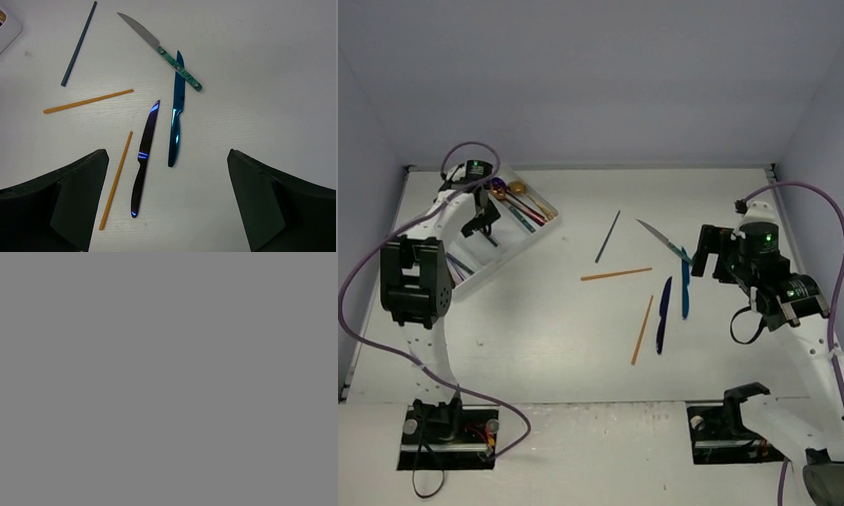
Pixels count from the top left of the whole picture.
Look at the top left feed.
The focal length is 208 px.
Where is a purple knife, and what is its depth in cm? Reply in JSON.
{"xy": [144, 160], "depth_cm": 37.4}
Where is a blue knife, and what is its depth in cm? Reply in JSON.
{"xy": [177, 118], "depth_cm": 37.2}
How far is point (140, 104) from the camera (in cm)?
38.6
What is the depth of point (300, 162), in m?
0.339
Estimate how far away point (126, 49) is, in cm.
40.2
